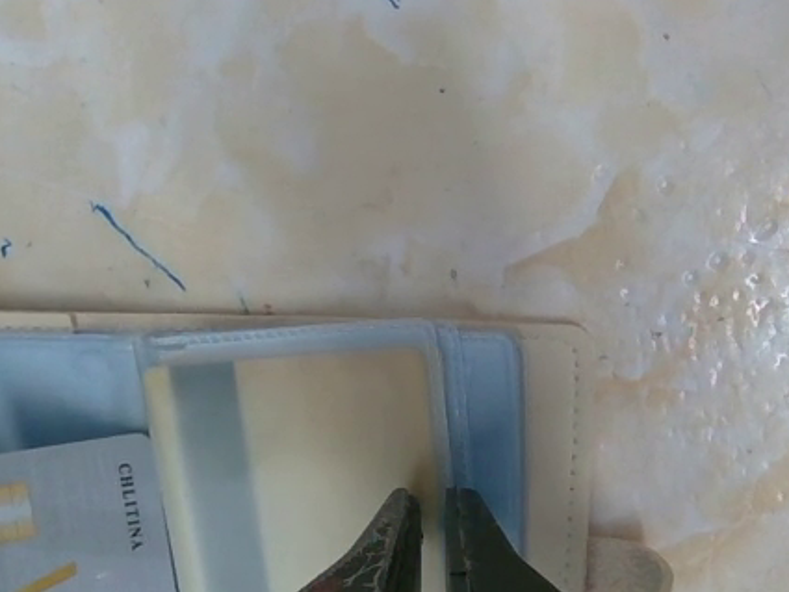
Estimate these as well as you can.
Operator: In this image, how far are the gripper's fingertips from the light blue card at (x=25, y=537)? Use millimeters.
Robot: 76 millimetres
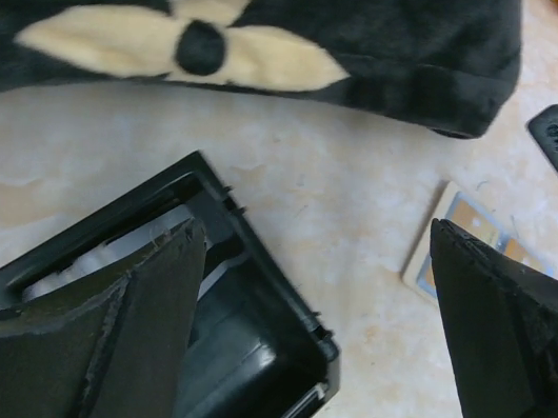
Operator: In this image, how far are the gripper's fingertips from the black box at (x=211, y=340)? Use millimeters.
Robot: 196 millimetres
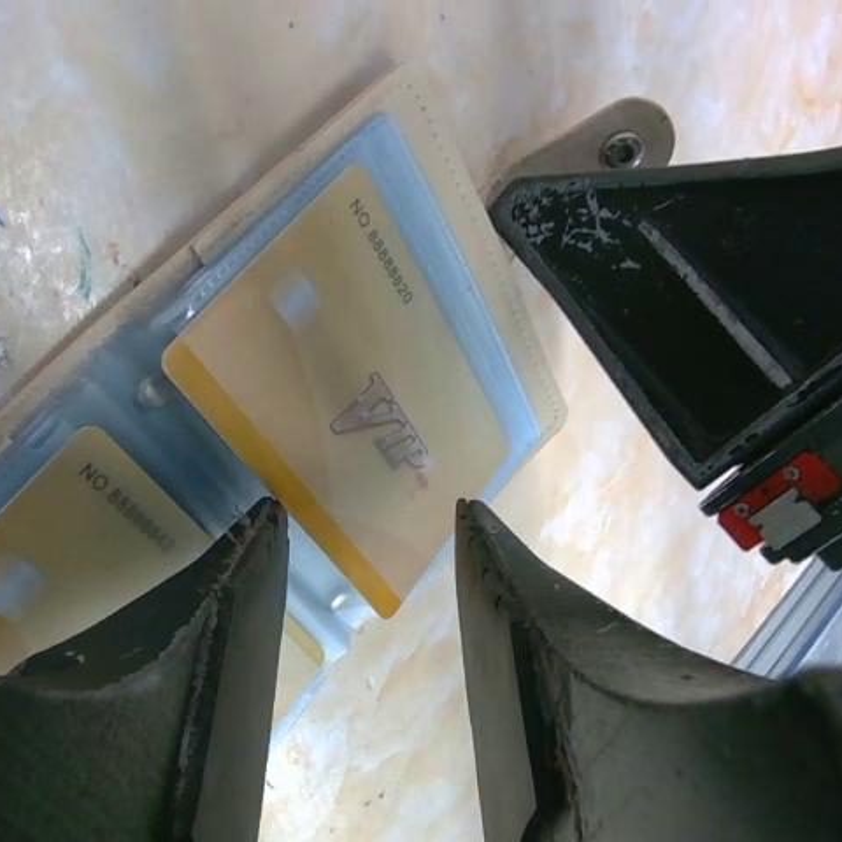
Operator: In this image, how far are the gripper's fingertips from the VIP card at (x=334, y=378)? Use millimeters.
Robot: 29 millimetres
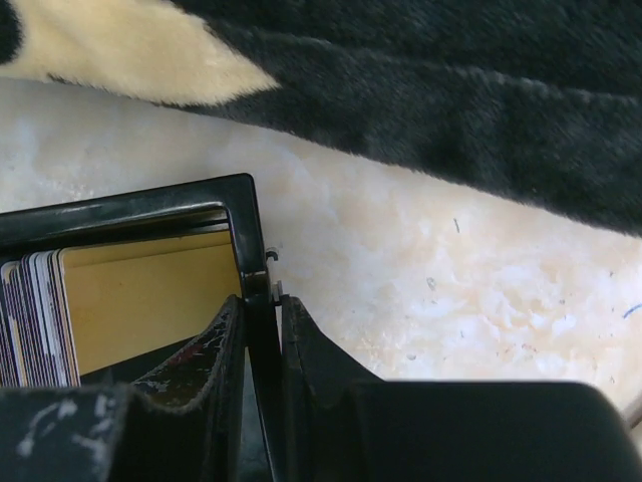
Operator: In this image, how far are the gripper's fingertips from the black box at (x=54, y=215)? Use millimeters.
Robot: 75 millimetres
